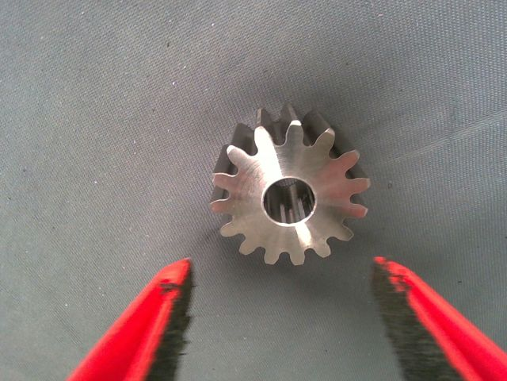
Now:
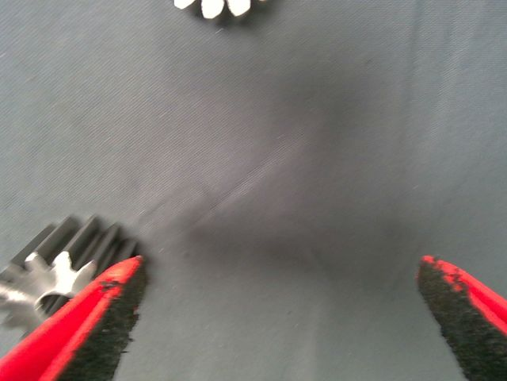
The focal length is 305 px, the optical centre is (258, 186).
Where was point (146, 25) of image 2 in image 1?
out of view
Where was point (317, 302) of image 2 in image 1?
[483, 273]
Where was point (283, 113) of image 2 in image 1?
out of view
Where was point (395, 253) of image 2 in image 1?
out of view
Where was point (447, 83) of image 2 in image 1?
out of view
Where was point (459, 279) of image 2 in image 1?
on the gripper
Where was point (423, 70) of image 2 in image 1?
out of view
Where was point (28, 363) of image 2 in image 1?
on the gripper
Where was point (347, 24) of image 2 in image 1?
out of view
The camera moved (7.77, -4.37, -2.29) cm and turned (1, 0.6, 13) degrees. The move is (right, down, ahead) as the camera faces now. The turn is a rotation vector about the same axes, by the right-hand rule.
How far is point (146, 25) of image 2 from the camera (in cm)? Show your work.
Match in image 1: out of view, so can't triangulate
Estimated depth ≈ 10.8 cm
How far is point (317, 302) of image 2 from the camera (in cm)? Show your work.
Match in image 1: (483, 273)
Lens distortion: small
Corrected for the turn = (483, 273) rotated by (-1, -0.6, -13) degrees = (493, 226)
Disparity in x = 493 - 317 = 176 px
Pixels from centre = 493 - 258 = 235 px
Depth = (focal length * move right - pixels from centre * move ahead) / disparity = (305 * 7.77 - 235 * (-2.29)) / 176 = (2369.85 - (-538.15)) / 176 = 2908 / 176 = 16.5 cm
